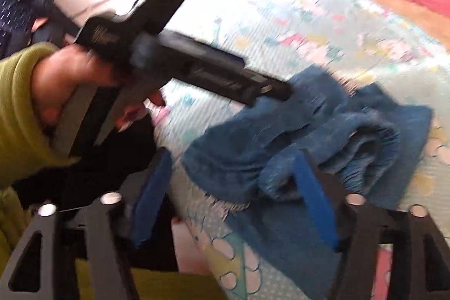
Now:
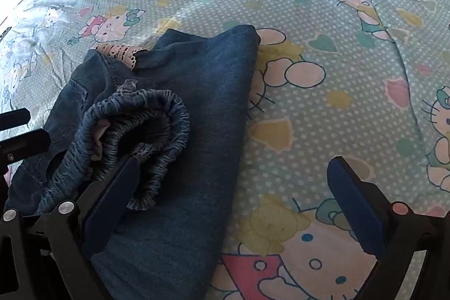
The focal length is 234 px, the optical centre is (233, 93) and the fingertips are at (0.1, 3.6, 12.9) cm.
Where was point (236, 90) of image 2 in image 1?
[420, 147]
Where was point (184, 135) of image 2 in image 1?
[394, 160]
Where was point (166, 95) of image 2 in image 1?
[394, 132]
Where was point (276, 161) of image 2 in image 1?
[420, 200]
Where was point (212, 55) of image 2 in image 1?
[406, 117]
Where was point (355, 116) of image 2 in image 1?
out of view
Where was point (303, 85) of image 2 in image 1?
[443, 162]
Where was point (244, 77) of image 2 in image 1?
[424, 141]
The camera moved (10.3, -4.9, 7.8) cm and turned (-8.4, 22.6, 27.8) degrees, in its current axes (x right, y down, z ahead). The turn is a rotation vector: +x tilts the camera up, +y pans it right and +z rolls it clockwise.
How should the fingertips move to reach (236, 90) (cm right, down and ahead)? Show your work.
Match in image 1: (420, 147)
Lens distortion: too large to triangulate
Depth ≈ 16.6 cm
Right of the camera = (x − centre x) × depth / focal length = (236 − 233) × 16.6 / 234 = 0.2 cm
Down from the camera = (y − centre y) × depth / focal length = (90 − 93) × 16.6 / 234 = -0.2 cm
Offset = (right, down, depth) − fingertips = (0.2, -0.2, 16.6) − (0.1, 3.6, 12.9) = (0.1, -3.8, 3.7) cm
If I closed now, would that point be between the fingertips? no
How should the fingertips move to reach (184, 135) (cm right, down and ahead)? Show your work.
Match in image 1: (394, 160)
Lens distortion: too large to triangulate
Depth ≈ 13.6 cm
Right of the camera = (x − centre x) × depth / focal length = (184 − 233) × 13.6 / 234 = -2.8 cm
Down from the camera = (y − centre y) × depth / focal length = (135 − 93) × 13.6 / 234 = 2.4 cm
Offset = (right, down, depth) − fingertips = (-2.8, 2.4, 13.6) − (0.1, 3.6, 12.9) = (-2.9, -1.2, 0.7) cm
If I closed now, would that point be between the fingertips? maybe
